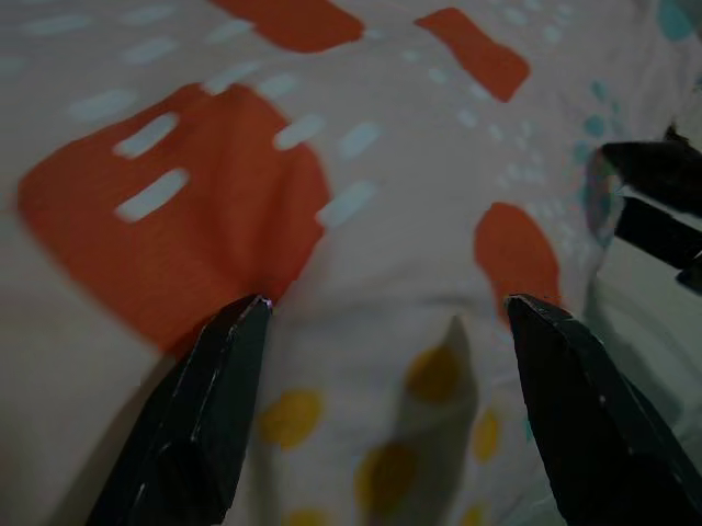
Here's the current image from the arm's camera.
(1) Estimate the distance between the camera and point (262, 437). Reply in plain English.
Solution: Around 9.8 cm.
(2) Distance of point (60, 437) from the lens? Reply in plain English.
Solution: The depth is 7.9 cm.
(3) Which is closer to the camera if you compare point (312, 504) and point (302, 123)? Reply in plain English.
Solution: Going with point (312, 504).
